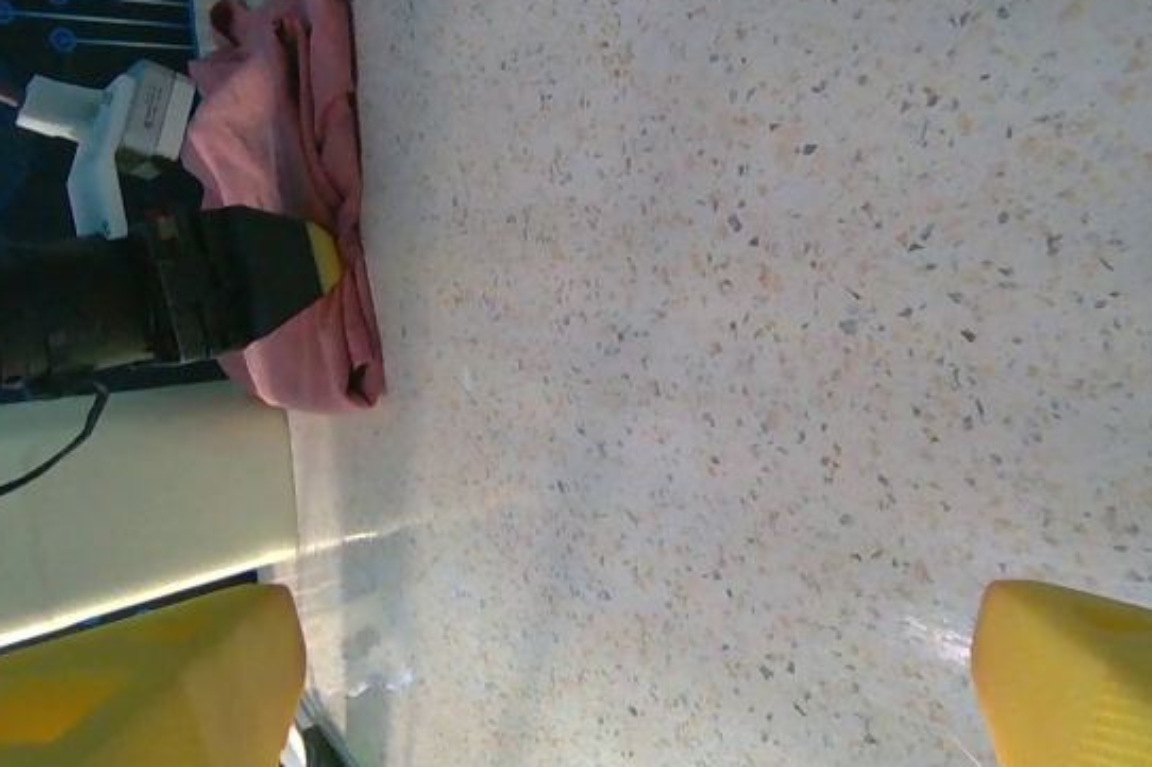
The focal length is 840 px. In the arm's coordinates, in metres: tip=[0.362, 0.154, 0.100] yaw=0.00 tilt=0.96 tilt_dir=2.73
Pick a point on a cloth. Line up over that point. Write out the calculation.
Cloth: pixel (273, 143)
Where the gripper would land: (1037, 470)
Error right in the picture ≈ -0.358 m
Error up in the picture ≈ 0.082 m
Picture right, in the arm's axes = (cos(yaw), sin(yaw)) = (cos(0.00), sin(0.00)) = (1.000, 0.000)
Picture up, in the arm's axes = (-sin(yaw), cos(yaw)) = (0.000, 1.000)
Move = error right · picture right + error up · picture up = -0.358 · (1.000, 0.000) + 0.082 · (0.000, 1.000) = (-0.358, 0.082) m
Target = tip + move = (0.362, 0.154) + (-0.358, 0.082) = (0.004, 0.236) m
Length of the move = √((-0.358)² + 0.082²) = 0.367 m
Lined up before the move (within 0.02 m)? 0.367 ≥ 0.02, so no
